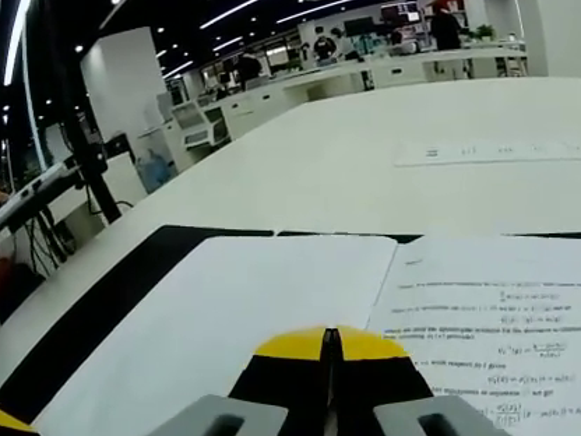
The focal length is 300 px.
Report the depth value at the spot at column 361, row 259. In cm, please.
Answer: ~17.1 cm.
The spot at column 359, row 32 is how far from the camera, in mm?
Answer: ~4514 mm.
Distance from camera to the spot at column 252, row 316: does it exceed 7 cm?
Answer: Yes.
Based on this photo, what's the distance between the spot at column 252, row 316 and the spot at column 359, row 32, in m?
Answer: ~5.671 m.
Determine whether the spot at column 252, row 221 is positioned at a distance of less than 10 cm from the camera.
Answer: No.
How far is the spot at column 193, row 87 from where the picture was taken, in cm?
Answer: ~514.9 cm.
